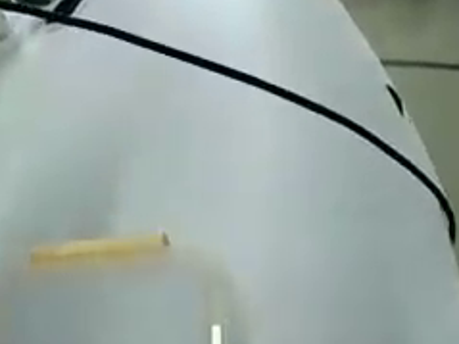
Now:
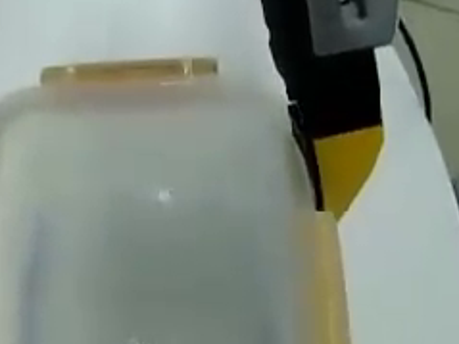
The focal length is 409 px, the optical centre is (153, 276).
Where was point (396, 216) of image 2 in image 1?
out of view
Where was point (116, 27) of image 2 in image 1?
[152, 166]
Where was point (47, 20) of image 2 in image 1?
[94, 156]
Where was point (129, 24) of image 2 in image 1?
[164, 162]
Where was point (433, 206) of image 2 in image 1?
[444, 335]
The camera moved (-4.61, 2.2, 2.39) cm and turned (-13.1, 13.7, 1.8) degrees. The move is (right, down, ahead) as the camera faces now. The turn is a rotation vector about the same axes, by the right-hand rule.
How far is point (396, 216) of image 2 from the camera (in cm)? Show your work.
Same point in image 1: out of view, so can't triangulate
Estimated depth: about 18.5 cm
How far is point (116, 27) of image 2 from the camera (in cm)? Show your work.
Same point in image 1: (152, 166)
Lens distortion: too large to triangulate
Estimated depth: about 23.5 cm
